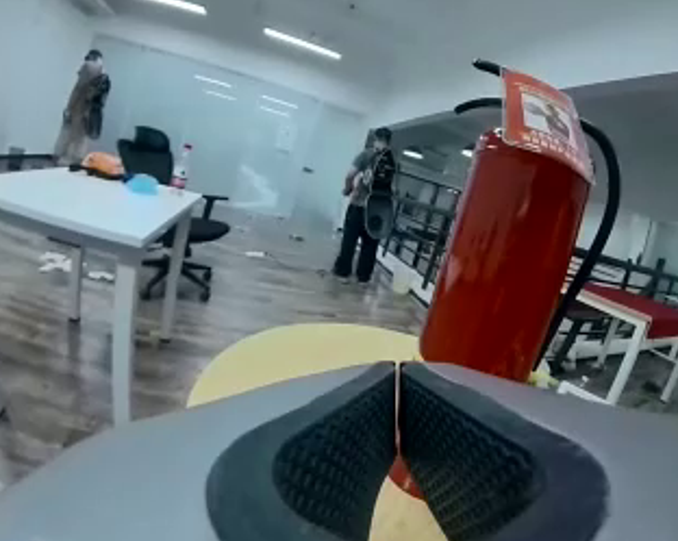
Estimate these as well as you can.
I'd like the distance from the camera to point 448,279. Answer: 32.6 centimeters
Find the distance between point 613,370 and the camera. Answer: 249.9 centimeters
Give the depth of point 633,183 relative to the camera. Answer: 448.8 centimeters
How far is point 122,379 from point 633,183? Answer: 724.6 centimeters
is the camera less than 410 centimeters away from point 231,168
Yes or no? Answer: no
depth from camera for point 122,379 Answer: 91.3 centimeters
